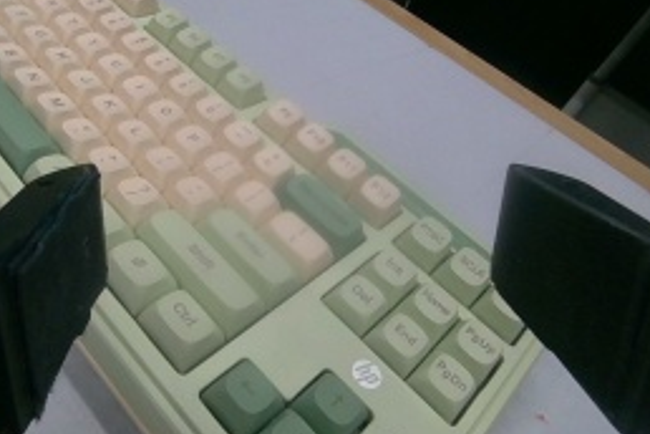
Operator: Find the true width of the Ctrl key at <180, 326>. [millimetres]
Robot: 22 mm
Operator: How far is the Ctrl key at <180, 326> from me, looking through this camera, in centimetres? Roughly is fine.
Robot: 16 cm
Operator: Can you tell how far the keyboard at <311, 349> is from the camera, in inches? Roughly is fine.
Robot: 7 in
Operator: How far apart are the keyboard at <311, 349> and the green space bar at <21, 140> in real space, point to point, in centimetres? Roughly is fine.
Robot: 13 cm
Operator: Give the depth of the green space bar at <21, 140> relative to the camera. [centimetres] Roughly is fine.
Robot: 20 cm
